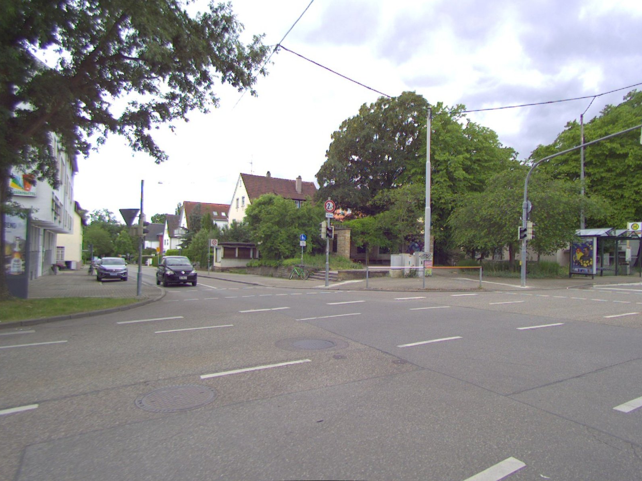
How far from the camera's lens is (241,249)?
42.0 m

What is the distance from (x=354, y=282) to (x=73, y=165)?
123ft

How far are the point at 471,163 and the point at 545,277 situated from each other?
677 inches

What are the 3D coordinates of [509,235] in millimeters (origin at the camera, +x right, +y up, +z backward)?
(10322, 233, -21478)

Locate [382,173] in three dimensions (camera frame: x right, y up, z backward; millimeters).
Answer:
(6421, 6741, -41328)

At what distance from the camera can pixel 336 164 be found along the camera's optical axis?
35.5m

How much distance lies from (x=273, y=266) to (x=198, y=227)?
3587 cm

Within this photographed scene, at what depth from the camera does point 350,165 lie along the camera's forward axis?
36778 millimetres

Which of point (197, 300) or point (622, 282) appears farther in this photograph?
point (622, 282)

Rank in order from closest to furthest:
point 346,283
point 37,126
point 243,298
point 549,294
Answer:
point 37,126, point 243,298, point 549,294, point 346,283

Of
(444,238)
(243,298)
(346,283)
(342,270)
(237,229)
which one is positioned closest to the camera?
(243,298)

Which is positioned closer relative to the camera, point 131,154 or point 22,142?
point 22,142

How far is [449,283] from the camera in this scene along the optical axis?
18.1m

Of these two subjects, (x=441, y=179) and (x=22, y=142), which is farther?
(x=441, y=179)

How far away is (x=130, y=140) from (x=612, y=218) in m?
31.0

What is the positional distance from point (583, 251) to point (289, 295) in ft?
60.5

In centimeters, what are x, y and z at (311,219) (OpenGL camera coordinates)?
(-72, 155, -3118)

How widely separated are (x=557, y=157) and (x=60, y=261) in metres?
55.3

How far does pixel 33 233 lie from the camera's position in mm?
27461

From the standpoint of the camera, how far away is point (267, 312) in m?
9.59

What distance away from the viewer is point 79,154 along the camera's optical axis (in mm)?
15005

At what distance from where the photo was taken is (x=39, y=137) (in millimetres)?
12363

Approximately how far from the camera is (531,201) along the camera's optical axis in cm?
2113
